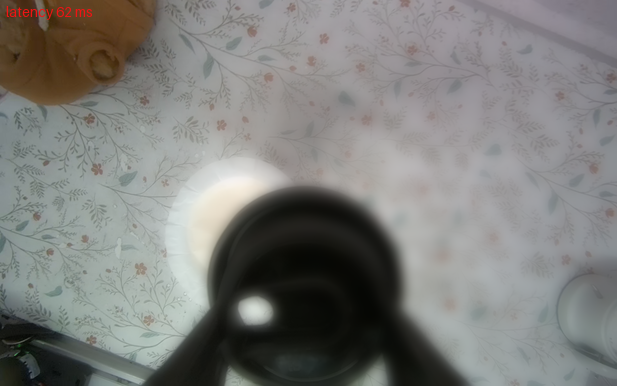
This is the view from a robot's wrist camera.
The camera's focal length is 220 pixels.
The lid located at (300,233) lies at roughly 7.9 centimeters from the camera.
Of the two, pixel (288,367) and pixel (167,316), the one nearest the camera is pixel (288,367).
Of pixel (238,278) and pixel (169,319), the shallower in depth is pixel (238,278).
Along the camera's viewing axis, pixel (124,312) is 34.9 centimeters out.
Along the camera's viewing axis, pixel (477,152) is 36.3 centimeters out.
